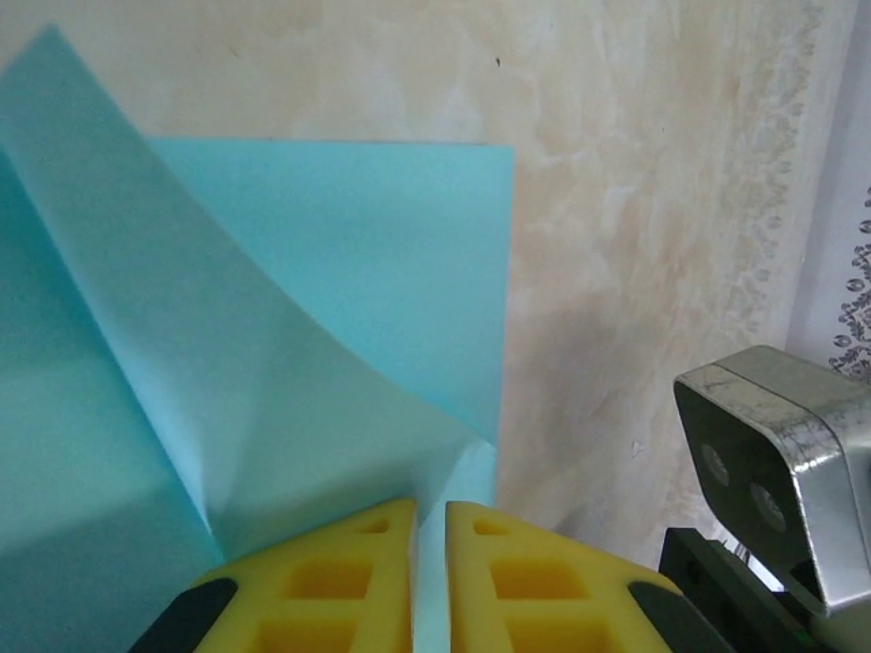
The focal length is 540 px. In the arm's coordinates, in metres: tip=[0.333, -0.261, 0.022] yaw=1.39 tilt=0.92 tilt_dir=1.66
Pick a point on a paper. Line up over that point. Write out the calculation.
Paper: at (294, 415)
Spot straight below the gripper: (422, 522)
Error right in the image: about -0.024 m
Error up in the image: about 0.028 m
Image right, in the arm's axes = (cos(yaw), sin(yaw)) = (cos(1.39), sin(1.39)) = (0.180, 0.984)
Image up, in the arm's axes = (-sin(yaw), cos(yaw)) = (-0.984, 0.180)
Move = error right * image right + error up * image up = -0.024 * (0.180, 0.984) + 0.028 * (-0.984, 0.180) = (-0.032, -0.019) m
Target = tip + move = (0.333, -0.261) + (-0.032, -0.019) = (0.301, -0.280) m
Length of the move = sqrt((-0.032)^2 + (-0.019)^2) = 0.037 m
Lined up before the move (within 0.02 m)? 0.037 >= 0.02, so no
